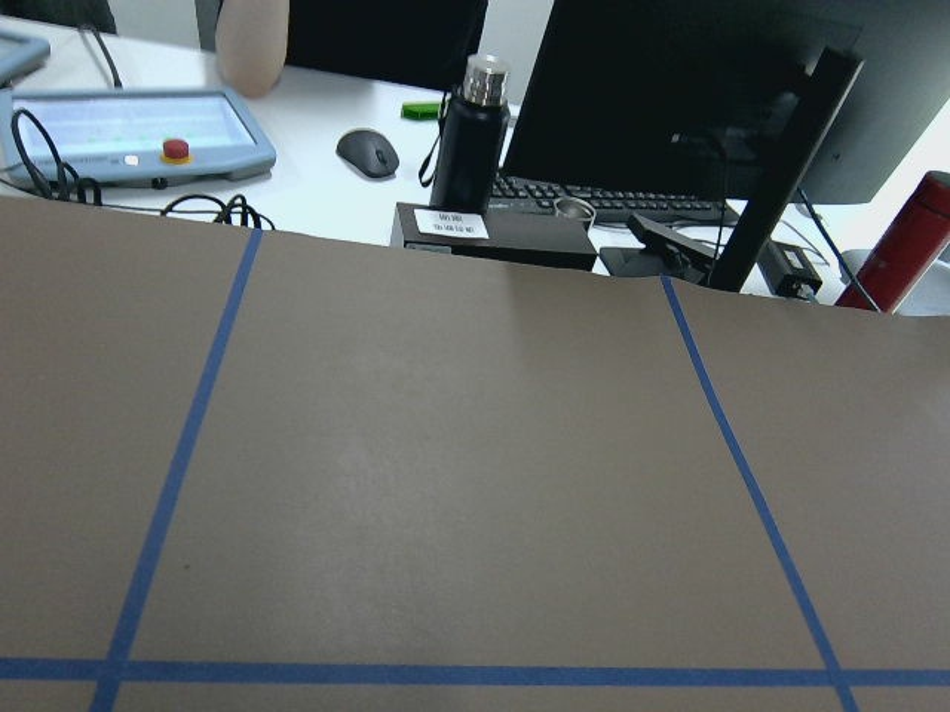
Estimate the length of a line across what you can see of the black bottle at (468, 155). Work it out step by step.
Real size ≈ 16.9 cm
Edge pixels: (456, 211), (490, 56)
Apparent size = √((490 - 456)² + (211 - 56)²) = 159 px
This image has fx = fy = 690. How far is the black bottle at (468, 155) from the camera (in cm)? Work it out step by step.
Depth = focal length × real size / apparent size = 690 × 16.9 / 159 = 73.3 cm
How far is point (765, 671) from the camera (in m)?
0.40
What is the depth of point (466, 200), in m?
0.79
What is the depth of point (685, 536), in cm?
46.2
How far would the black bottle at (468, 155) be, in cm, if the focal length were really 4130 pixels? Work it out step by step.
Depth = focal length × real size / apparent size = 4130 × 16.9 / 159 = 439.0 cm
